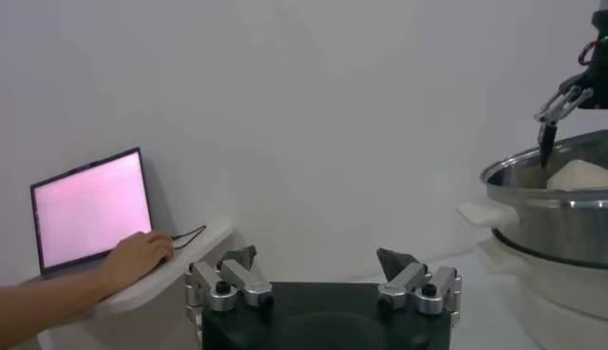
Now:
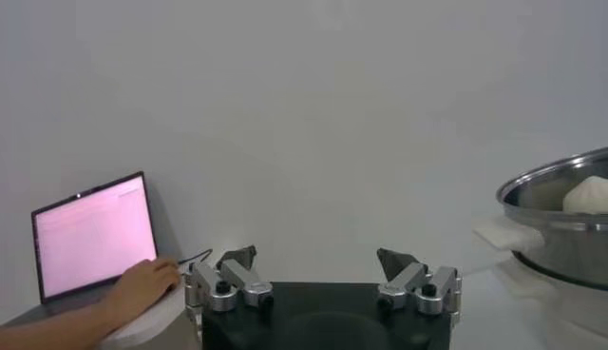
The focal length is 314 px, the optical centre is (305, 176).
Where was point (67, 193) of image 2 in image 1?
[66, 168]
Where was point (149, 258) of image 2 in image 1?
[143, 230]
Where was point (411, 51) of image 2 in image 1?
[408, 32]
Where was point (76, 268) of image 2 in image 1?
[74, 240]
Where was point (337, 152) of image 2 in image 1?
[331, 132]
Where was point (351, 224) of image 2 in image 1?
[343, 204]
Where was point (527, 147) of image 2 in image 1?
[519, 132]
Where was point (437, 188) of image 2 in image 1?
[428, 170]
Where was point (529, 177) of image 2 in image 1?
[514, 160]
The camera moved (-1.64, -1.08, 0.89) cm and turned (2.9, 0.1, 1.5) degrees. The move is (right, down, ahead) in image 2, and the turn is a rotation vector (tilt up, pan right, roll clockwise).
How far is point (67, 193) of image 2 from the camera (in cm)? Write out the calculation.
Match in image 1: (66, 168)
Lens distortion: small
Without the rotation = (66, 168) rotated by (-2.9, -0.1, -1.5) degrees = (65, 190)
Disparity in y = 190 − 193 = -3 px, too small to triangulate
Depth by eye ≈ 83.2 cm
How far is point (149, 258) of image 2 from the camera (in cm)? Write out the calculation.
Match in image 1: (143, 230)
Lens distortion: small
Without the rotation = (143, 230) rotated by (-2.9, -0.1, -1.5) degrees = (142, 251)
Disparity in x = 142 − 149 = -7 px, too small to triangulate
Depth by eye ≈ 72.5 cm
